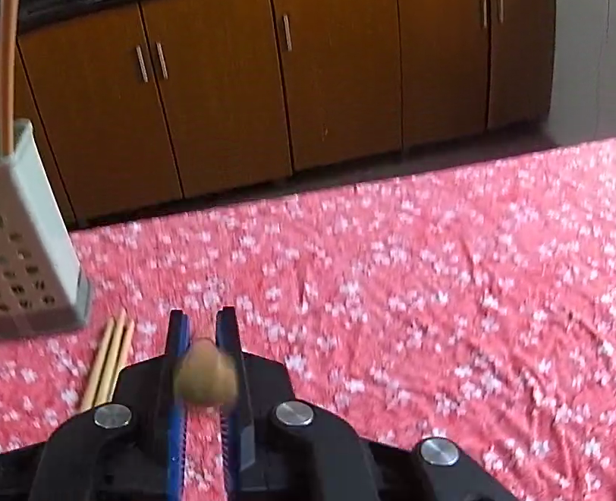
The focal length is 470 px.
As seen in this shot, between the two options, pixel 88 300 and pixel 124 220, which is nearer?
pixel 88 300

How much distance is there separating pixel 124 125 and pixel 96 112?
0.096 metres

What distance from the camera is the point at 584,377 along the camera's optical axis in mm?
254

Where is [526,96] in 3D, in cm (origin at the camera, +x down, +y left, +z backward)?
(-58.4, -91.5, -168.7)

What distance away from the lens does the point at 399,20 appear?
1360 millimetres

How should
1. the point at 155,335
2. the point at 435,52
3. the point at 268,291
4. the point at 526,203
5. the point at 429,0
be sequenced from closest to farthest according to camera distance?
the point at 155,335, the point at 268,291, the point at 526,203, the point at 429,0, the point at 435,52

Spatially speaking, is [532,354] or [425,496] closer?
[425,496]

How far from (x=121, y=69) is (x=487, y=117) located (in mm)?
1341

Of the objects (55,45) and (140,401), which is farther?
(55,45)

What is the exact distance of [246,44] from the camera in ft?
4.168

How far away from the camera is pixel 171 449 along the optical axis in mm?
73

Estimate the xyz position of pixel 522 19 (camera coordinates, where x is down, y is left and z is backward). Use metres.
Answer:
(-0.814, -0.851, -1.475)

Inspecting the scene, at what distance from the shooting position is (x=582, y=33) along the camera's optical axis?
56.34 inches

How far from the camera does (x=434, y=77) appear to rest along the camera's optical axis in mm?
1523

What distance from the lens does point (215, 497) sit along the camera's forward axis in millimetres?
214

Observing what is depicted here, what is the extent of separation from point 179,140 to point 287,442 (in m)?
1.419

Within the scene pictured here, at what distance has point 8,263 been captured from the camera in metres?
0.257

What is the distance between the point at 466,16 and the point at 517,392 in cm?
151.2

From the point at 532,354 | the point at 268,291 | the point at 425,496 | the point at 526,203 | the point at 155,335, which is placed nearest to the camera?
the point at 425,496

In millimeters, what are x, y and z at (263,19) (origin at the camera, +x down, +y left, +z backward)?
(-665, 106, -1239)

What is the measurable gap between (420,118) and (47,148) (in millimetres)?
1271

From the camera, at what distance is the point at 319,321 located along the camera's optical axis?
312mm

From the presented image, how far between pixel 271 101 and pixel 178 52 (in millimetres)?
328
